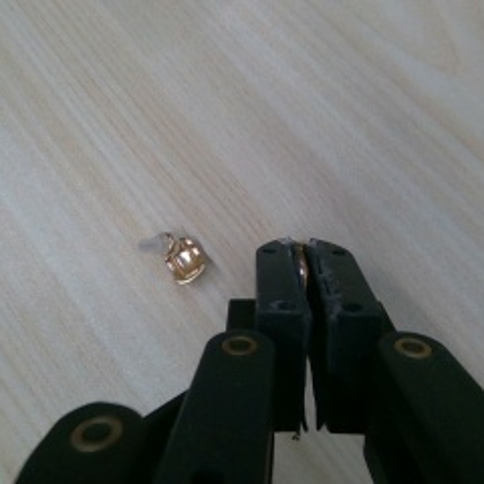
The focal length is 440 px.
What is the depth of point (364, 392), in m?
0.075
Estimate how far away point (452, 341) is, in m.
0.123
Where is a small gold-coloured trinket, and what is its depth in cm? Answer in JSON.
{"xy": [180, 249], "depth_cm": 12.3}
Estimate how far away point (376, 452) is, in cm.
7.1
